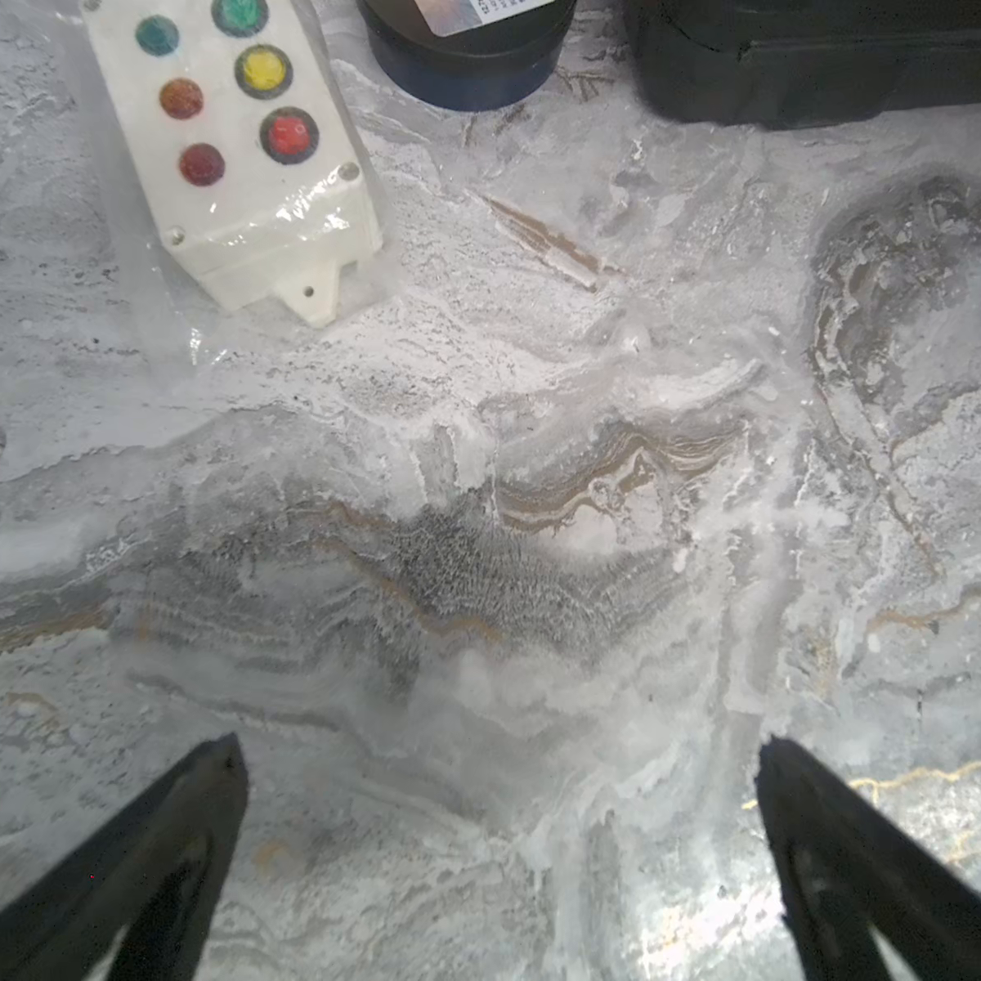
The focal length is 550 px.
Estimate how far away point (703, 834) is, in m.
0.152
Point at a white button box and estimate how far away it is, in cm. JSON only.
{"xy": [236, 153], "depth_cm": 15.2}
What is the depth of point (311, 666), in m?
0.155
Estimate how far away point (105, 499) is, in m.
0.163
